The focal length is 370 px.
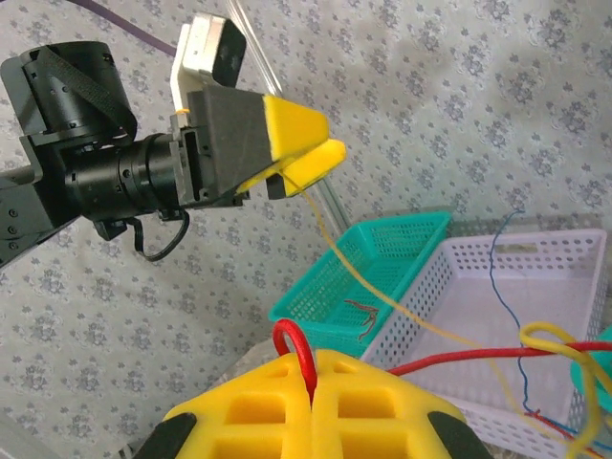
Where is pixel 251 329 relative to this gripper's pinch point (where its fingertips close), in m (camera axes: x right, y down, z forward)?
(-0.138, 0.211, 0.831)

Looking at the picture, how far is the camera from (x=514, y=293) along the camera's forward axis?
611 mm

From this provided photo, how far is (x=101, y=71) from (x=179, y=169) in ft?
0.361

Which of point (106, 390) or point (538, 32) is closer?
point (538, 32)

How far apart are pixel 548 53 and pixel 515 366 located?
1.442 feet

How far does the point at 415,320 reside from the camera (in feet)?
2.021

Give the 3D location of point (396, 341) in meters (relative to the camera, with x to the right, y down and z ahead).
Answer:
(0.138, 0.174, 0.578)

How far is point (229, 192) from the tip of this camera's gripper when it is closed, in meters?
0.131

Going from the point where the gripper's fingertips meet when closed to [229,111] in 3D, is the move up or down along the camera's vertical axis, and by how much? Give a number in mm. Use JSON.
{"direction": "up", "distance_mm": 97}

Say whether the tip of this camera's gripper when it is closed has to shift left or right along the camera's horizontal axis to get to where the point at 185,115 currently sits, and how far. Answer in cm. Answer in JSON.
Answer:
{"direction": "left", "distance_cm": 7.0}

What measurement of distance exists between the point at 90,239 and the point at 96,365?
24.8 centimetres

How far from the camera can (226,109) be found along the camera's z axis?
0.195 meters

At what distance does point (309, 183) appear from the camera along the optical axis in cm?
31.4

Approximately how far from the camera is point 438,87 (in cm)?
66.4

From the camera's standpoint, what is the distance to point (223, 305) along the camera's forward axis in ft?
2.889

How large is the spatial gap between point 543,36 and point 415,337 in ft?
1.579

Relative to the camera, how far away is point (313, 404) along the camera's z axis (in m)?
0.067

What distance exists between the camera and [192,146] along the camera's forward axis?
208 mm

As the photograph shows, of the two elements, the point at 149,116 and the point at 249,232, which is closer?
the point at 149,116

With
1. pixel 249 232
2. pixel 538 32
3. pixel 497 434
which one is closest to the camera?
pixel 497 434

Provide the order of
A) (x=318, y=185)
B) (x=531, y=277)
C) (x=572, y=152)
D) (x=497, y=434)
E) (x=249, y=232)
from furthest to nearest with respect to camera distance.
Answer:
(x=318, y=185), (x=249, y=232), (x=531, y=277), (x=572, y=152), (x=497, y=434)

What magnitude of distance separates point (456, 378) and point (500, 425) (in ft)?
0.447

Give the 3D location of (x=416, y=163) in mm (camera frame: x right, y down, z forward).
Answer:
(233, -141, 795)

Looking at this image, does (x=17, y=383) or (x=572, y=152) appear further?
(x=17, y=383)

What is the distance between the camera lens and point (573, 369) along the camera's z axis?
34.6 cm

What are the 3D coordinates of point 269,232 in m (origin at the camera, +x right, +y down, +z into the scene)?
(-0.097, 0.007, 0.953)

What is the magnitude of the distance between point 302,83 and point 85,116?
2.349ft
